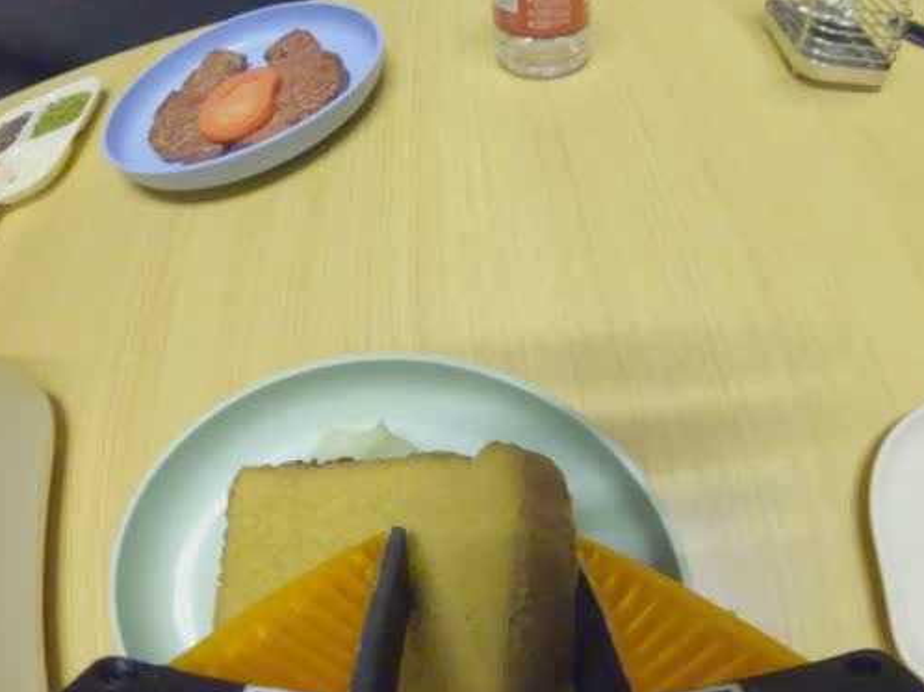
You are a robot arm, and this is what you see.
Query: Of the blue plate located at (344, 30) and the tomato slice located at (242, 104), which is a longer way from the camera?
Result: the blue plate
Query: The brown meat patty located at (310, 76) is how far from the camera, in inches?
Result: approx. 14.5 inches
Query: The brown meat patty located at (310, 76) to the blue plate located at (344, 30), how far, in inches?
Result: approx. 2.6 inches
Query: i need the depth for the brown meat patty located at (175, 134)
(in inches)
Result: approx. 13.9 inches
